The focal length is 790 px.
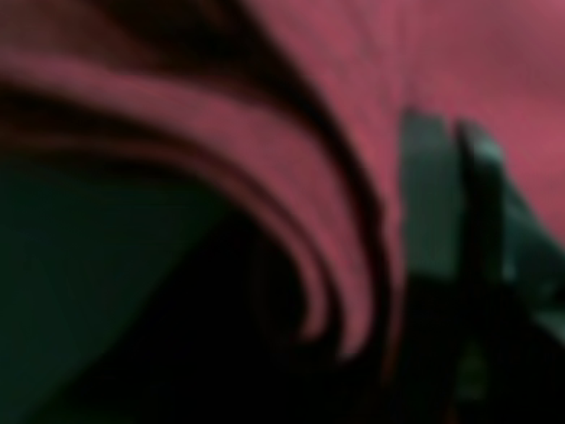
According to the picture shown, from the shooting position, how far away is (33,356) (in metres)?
0.155

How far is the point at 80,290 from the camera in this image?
159 mm

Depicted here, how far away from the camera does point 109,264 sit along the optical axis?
16.1 cm

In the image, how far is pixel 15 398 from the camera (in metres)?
0.154
